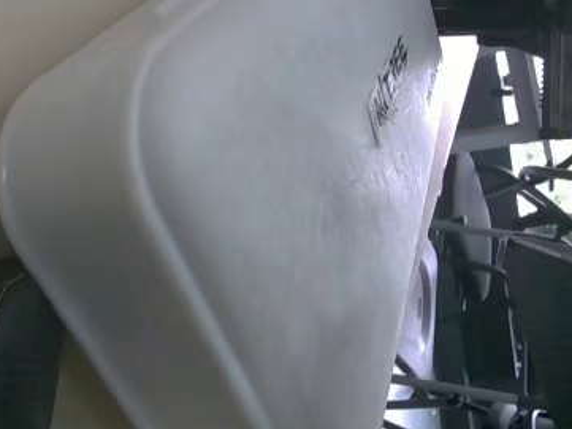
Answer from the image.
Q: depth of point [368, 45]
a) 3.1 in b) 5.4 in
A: b) 5.4 in
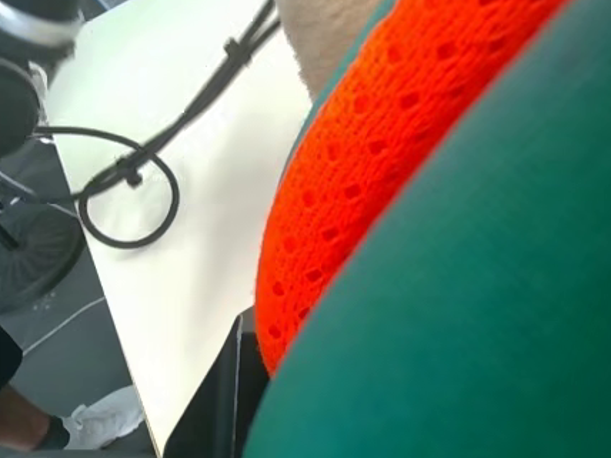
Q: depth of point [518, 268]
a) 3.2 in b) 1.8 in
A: b) 1.8 in
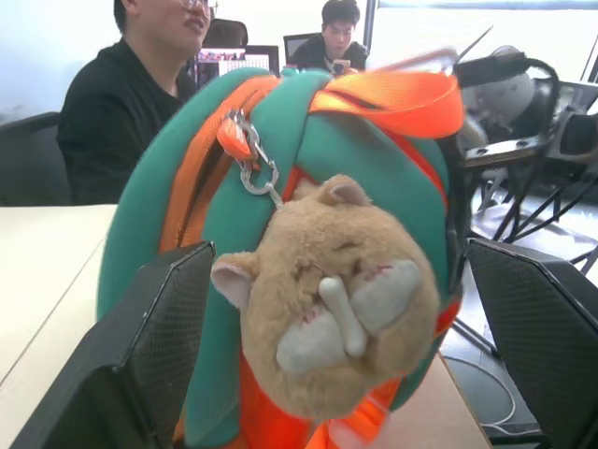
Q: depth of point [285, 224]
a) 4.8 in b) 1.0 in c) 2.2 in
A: a) 4.8 in
